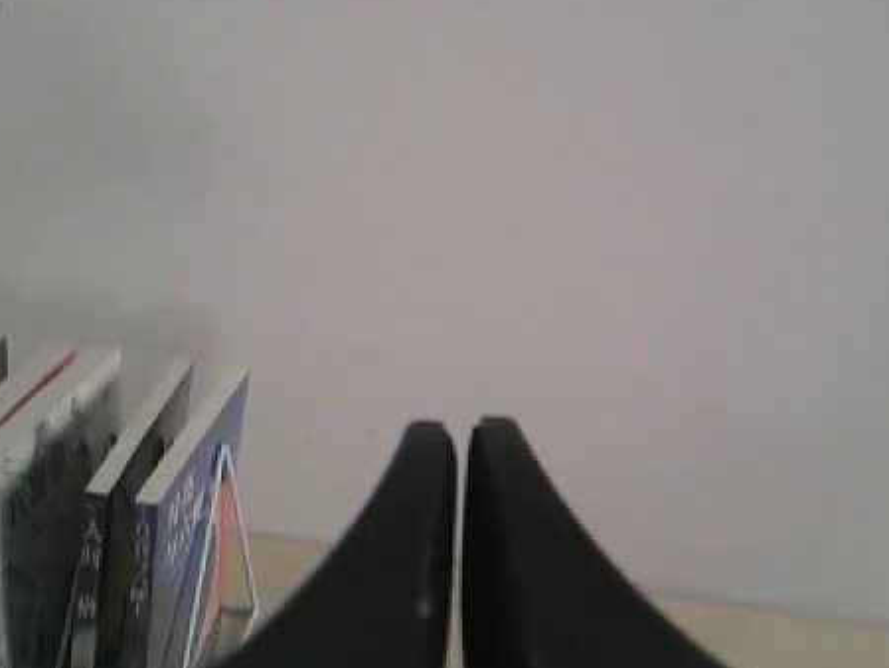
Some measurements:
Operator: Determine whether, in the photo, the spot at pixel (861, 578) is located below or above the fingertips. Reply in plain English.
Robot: In the photo, the spot at pixel (861, 578) is below the fingertips.
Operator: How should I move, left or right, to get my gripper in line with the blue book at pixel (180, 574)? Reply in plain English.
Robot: Relative to my fingers, the blue book at pixel (180, 574) is on my left.
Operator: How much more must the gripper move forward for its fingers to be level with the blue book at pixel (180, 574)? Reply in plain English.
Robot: The along-axis distance from the fingertips to the blue book at pixel (180, 574) works out to 29.9 cm.
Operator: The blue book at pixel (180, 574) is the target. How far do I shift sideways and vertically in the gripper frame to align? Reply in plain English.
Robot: To line the gripper up with the blue book at pixel (180, 574) in its own frame, it should move 14.0 cm left and 26.0 cm down.
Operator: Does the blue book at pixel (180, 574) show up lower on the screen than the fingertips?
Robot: Yes.
